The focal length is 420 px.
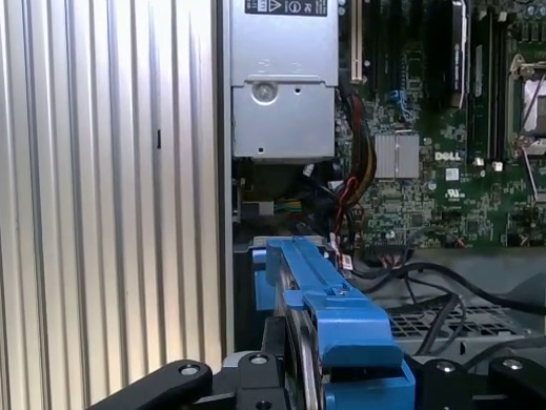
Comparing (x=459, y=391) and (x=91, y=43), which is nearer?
(x=459, y=391)

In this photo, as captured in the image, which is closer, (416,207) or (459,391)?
(459,391)

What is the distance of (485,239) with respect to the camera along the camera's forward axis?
1.377 ft

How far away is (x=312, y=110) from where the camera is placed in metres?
0.26

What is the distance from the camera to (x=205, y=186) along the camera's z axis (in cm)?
43.4

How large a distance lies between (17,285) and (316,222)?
316 mm

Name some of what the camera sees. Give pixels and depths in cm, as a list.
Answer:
- board (452, 161): 41.3 cm

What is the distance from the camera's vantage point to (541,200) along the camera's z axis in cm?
38.6

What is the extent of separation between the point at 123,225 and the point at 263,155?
0.763 ft

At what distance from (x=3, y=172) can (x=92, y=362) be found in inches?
8.45

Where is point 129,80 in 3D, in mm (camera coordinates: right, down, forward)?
(-145, -126, 424)

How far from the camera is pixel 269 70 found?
0.26 meters

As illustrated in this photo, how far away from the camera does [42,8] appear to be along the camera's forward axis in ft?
1.38

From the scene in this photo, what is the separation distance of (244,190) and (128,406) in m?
0.22

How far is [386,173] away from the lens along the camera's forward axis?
40.4cm

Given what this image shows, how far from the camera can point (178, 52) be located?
427 millimetres

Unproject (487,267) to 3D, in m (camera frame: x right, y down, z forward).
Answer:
(0.225, 0.066, 0.429)

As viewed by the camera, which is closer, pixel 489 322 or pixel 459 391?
pixel 459 391
